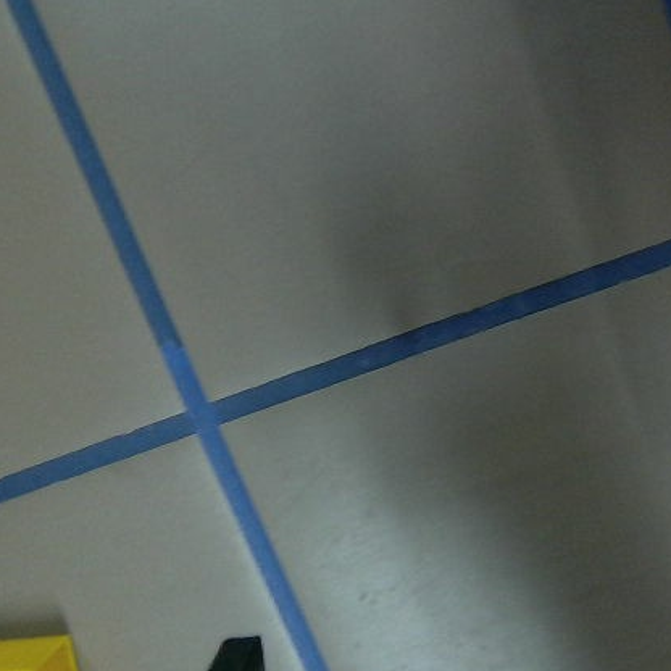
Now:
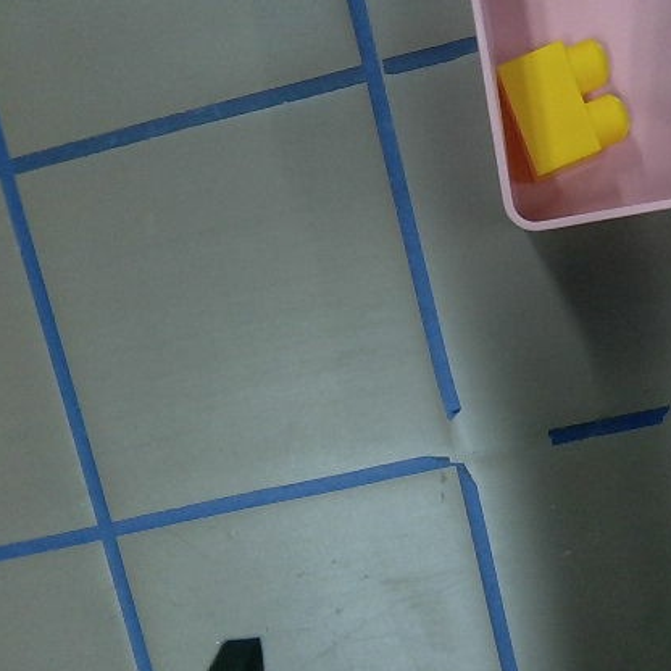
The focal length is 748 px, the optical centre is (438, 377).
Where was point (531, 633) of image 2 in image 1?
out of view
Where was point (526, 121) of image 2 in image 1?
out of view
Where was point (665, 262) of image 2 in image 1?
out of view
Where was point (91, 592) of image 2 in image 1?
out of view
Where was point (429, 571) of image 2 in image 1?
out of view
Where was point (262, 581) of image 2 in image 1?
out of view
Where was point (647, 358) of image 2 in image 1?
out of view
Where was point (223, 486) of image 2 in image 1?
out of view
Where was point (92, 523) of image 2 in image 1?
out of view
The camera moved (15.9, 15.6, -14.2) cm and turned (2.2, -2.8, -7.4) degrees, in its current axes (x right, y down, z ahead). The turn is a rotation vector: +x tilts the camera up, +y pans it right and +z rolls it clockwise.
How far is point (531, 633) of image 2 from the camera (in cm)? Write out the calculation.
In image 1: out of view, so can't triangulate
Depth by eye ≈ 47.8 cm
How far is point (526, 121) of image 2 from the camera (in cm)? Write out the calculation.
In image 1: out of view, so can't triangulate
Depth by eye ≈ 40.6 cm
